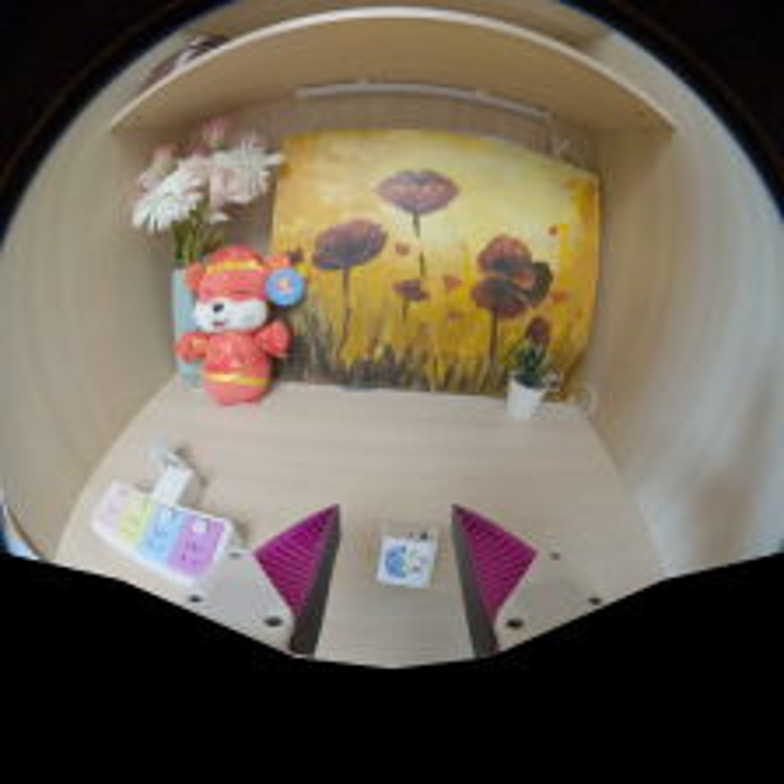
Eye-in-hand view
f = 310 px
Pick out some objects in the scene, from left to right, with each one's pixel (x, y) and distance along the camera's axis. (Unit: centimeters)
1. light blue vase: [183, 302], 36.8 cm
2. red plush toy: [236, 348], 37.5 cm
3. pink and white flower: [243, 166], 27.9 cm
4. poppy flower painting: [425, 257], 39.0 cm
5. small potted plant: [526, 383], 42.8 cm

